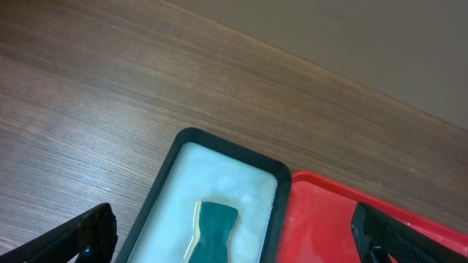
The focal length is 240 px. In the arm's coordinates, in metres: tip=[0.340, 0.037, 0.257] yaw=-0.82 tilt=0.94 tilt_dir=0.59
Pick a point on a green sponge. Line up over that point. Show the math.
Green sponge: at (215, 218)
Spot straight below the gripper: (190, 241)
Gap right in the picture ~ 0.029 m
Gap up in the picture ~ 0.027 m
Picture right, in the arm's axes = (cos(yaw), sin(yaw)) = (cos(-0.82), sin(-0.82)) = (0.682, -0.731)
Picture up, in the arm's axes = (-sin(yaw), cos(yaw)) = (0.731, 0.682)
Move = gap right * picture right + gap up * picture up = 0.029 * (0.682, -0.731) + 0.027 * (0.731, 0.682) = (0.040, -0.003) m
Target = tip + move = (0.340, 0.037) + (0.040, -0.003) = (0.380, 0.034) m
Distance to move = sqrt(0.040**2 + (-0.003)**2) = 0.040 m
Lined up before moving (within 0.02 m)? 0.040 >= 0.02, so no
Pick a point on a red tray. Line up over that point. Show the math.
Red tray: at (317, 240)
Spot straight below the gripper: (190, 241)
Gap right in the picture ~ 0.197 m
Gap up in the picture ~ 0.003 m
Picture right, in the arm's axes = (cos(yaw), sin(yaw)) = (cos(-0.82), sin(-0.82)) = (0.682, -0.731)
Picture up, in the arm's axes = (-sin(yaw), cos(yaw)) = (0.731, 0.682)
Move = gap right * picture right + gap up * picture up = 0.197 * (0.682, -0.731) + 0.003 * (0.731, 0.682) = (0.137, -0.142) m
Target = tip + move = (0.340, 0.037) + (0.137, -0.142) = (0.477, -0.105) m
Distance to move = sqrt(0.137**2 + (-0.142)**2) = 0.197 m
Lined up before moving (within 0.02 m)? 0.197 >= 0.02, so no
